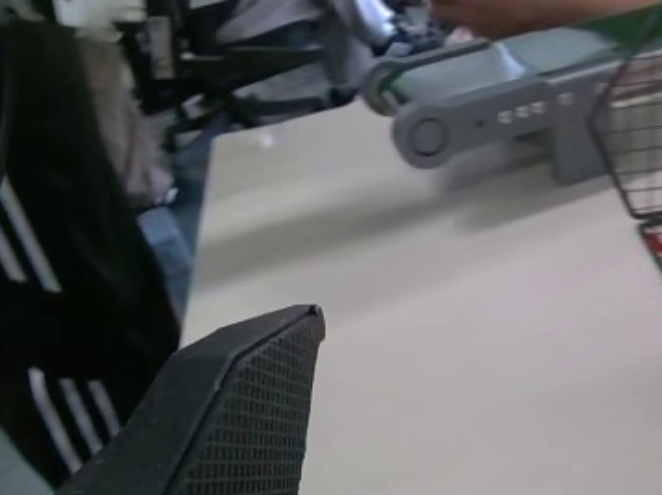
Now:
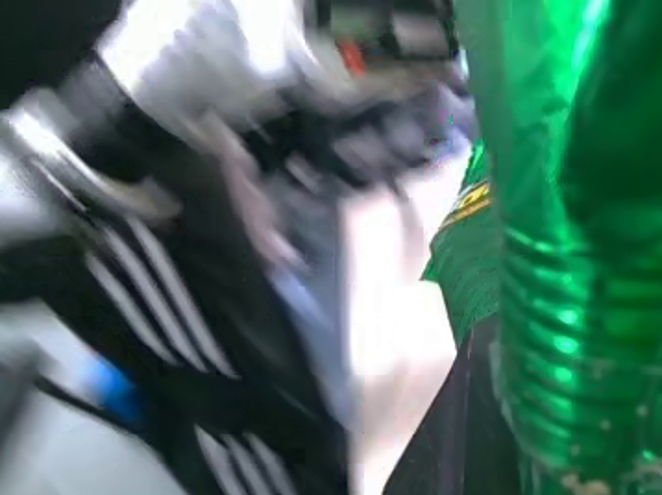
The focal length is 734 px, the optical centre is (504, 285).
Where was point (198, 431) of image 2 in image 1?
[21, 363]
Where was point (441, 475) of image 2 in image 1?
on the gripper
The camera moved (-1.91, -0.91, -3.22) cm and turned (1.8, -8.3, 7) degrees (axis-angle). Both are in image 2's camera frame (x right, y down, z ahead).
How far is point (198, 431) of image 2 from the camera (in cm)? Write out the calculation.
In image 1: (21, 363)
Lens distortion: too large to triangulate
Depth ≈ 84.6 cm
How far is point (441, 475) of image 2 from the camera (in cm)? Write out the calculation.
In image 1: it moves with the camera, so can't triangulate
Depth ≈ 6.6 cm
